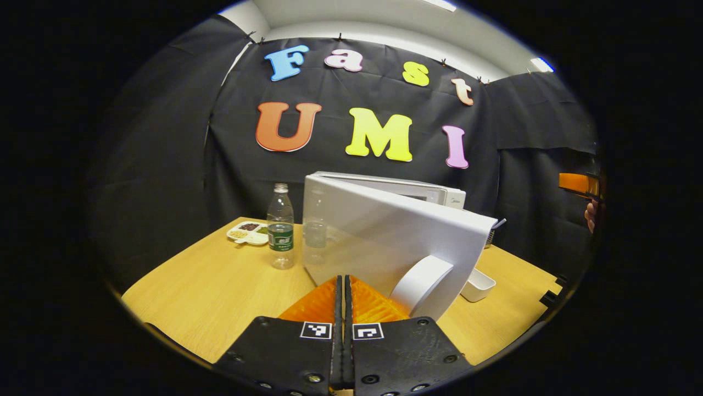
Out of the point at (301, 98) and the point at (215, 243), closest to the camera is the point at (215, 243).
Out of the point at (469, 297) and the point at (318, 153), closest to the camera is the point at (469, 297).
The point at (219, 111) is at a depth of 23.7 inches.
The estimated depth of the point at (218, 128) from the camera is 24.4 inches.
The depth of the point at (328, 165) is 31.2 inches.
The Euclidean distance from the point at (318, 153) to the point at (219, 111) measures 23.8 inches.
